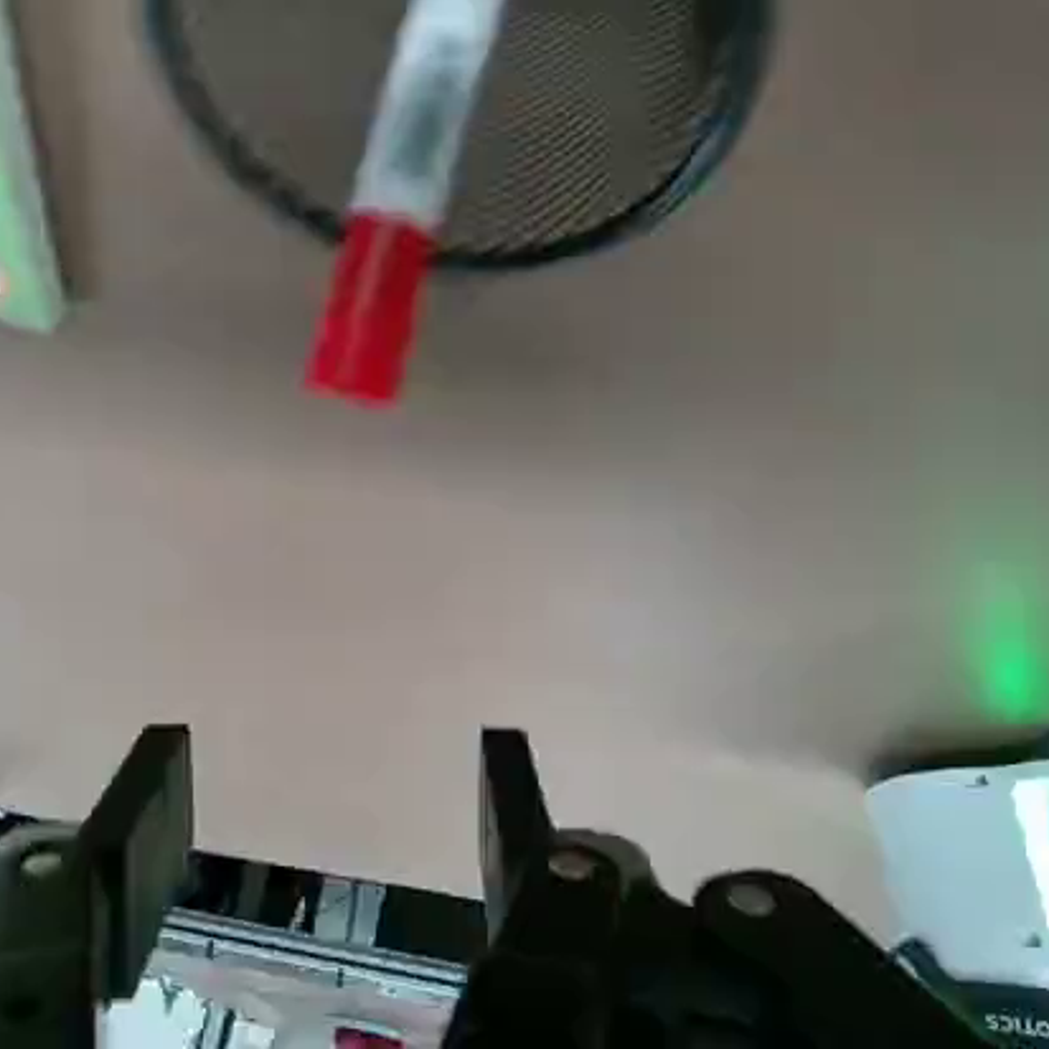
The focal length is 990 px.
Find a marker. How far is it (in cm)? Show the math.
Location: (425, 100)
Endpoints: (378, 94), (469, 120)
Apparent size = sqrt((469 - 378)^2 + (120 - 94)^2) = 95 px
Real size: about 1.9 cm
Depth = focal length * real size / apparent size = 990 * 1.9 / 95 = 19.8 cm
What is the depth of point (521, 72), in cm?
25.0
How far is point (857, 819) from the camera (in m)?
0.673
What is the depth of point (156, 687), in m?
0.748
